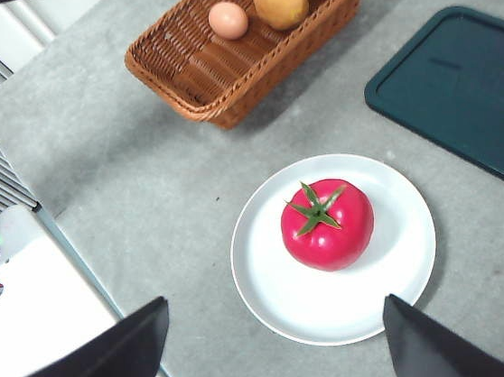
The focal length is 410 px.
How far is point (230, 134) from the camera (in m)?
0.489
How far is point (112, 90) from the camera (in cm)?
59.5
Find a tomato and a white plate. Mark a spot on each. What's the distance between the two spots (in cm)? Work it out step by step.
Tomato: at (327, 221), depth ≈ 32.9 cm
White plate: at (311, 306), depth ≈ 36.4 cm
Difference in the image plane ≈ 7.8 cm
Depth difference = 36.4 - 32.9 = 3.5 cm
Distance = sqrt(difference in the image plane^2 + depth difference^2) = sqrt(7.8^2 + 3.5^2) = 8.5 cm
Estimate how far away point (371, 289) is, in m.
0.355
